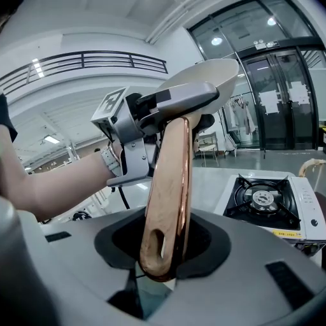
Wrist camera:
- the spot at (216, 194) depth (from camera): 0.42 meters.
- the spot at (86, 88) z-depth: 1.30 meters.
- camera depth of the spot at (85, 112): 2.42 meters.
